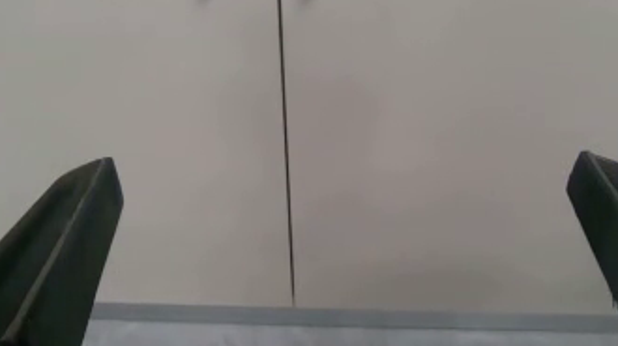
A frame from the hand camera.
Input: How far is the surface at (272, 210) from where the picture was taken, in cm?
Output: Approx. 64.7 cm
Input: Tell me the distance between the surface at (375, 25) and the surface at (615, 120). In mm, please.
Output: Approx. 244 mm
